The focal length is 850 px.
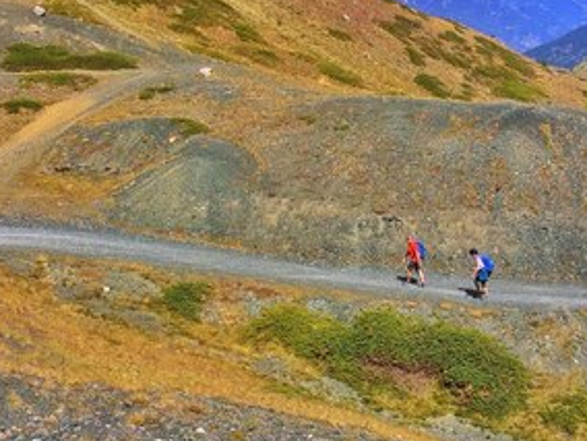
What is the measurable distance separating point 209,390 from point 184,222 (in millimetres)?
17516

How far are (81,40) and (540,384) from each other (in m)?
57.7

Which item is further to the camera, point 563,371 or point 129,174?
point 129,174

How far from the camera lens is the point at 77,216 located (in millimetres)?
44505

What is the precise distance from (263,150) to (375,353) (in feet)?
61.8

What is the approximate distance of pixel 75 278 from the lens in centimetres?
3657

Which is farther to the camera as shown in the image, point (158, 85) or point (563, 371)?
point (158, 85)

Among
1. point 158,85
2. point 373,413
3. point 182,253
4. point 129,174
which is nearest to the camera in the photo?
point 373,413

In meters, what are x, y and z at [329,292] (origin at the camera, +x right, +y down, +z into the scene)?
(1.61, 3.17, 37.47)

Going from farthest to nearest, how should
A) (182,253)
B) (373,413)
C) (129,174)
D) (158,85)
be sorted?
(158,85), (129,174), (182,253), (373,413)

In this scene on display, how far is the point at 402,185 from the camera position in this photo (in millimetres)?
45654

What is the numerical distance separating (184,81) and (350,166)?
21176 millimetres

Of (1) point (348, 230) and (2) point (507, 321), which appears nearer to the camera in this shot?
(2) point (507, 321)

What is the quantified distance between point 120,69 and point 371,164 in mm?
33049

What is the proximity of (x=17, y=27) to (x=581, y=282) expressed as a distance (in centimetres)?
5746

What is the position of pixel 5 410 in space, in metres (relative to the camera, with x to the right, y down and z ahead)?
(-7.57, 5.00, 22.88)

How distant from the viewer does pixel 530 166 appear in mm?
46354

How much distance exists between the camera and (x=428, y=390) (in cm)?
3301

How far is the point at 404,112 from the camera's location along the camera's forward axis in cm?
5207

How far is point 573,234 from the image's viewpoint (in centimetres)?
4272

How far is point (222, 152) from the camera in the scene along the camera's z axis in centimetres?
4898

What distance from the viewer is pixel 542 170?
46146 millimetres

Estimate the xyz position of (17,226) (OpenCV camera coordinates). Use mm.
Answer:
(-13430, 291, 42197)
